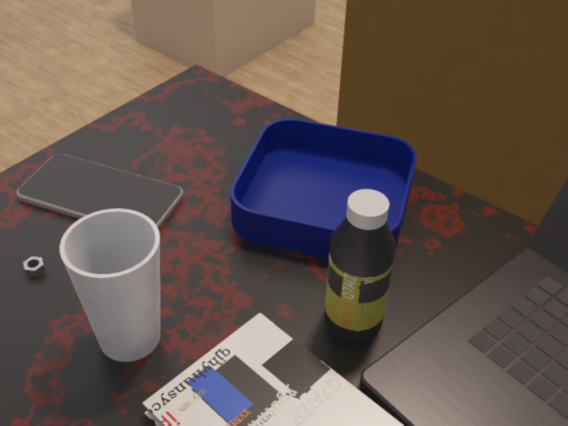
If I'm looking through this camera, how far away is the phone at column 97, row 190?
0.706 meters
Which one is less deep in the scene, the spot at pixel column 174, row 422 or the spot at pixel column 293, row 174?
The spot at pixel column 174, row 422
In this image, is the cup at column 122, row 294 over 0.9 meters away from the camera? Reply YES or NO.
NO
